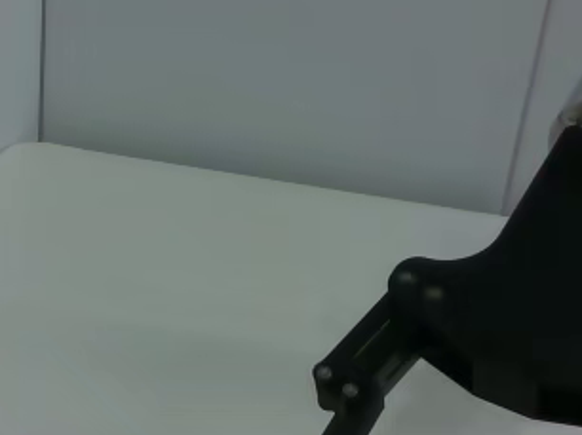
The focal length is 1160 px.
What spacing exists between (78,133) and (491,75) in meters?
0.335

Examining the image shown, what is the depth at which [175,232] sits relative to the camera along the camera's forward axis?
0.803 m

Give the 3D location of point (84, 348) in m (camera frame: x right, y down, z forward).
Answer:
(-0.112, 0.072, 0.623)

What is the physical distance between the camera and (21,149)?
93.0 centimetres

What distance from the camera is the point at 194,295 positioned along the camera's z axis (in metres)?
0.709

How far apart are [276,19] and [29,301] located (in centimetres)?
35.2

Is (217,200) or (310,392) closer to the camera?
(310,392)

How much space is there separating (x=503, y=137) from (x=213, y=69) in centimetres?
23.0

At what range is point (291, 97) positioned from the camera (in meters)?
0.936

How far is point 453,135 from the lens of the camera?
3.040ft

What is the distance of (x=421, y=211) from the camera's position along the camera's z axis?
912 mm

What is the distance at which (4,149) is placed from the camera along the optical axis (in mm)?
913

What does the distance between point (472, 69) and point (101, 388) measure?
445mm

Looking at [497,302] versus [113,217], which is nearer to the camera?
[497,302]

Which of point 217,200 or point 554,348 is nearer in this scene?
point 554,348

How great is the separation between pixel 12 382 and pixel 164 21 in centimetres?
43.3

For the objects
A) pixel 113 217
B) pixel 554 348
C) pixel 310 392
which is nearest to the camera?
pixel 554 348

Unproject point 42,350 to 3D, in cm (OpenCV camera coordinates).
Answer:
(-13.4, 7.2, 61.4)

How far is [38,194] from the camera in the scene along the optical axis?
0.836 meters

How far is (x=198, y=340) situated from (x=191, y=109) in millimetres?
342

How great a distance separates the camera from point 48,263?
0.724 metres

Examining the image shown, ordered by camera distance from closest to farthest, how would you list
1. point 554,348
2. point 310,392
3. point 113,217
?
point 554,348 < point 310,392 < point 113,217

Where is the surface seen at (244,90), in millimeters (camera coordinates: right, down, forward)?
(-38, -102, 940)
